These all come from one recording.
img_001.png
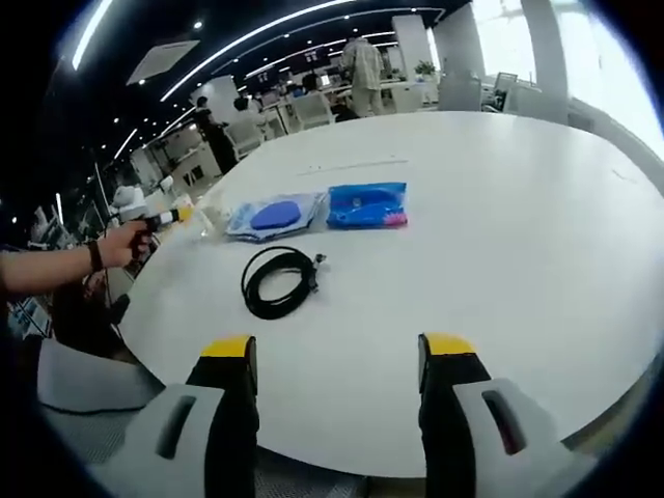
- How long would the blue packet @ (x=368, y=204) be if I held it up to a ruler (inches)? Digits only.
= 4.8
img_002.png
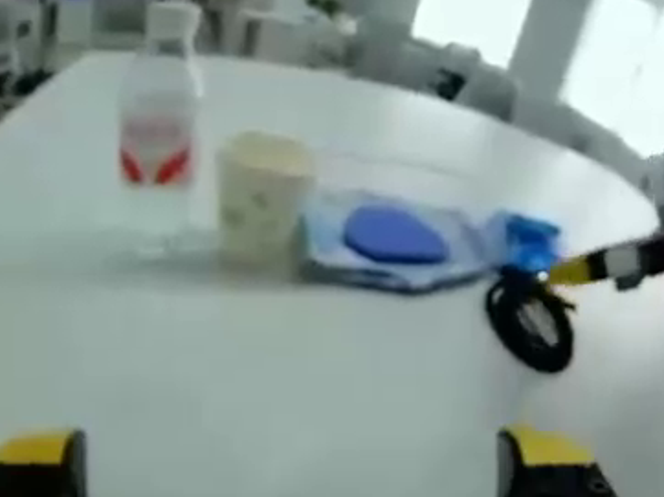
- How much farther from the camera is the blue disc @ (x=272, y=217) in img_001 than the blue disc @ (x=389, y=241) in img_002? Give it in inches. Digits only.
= 3.1
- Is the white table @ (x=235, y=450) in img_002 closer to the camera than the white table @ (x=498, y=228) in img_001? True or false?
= true
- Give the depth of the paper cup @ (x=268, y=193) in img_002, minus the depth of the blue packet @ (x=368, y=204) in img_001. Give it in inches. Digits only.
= -3.9
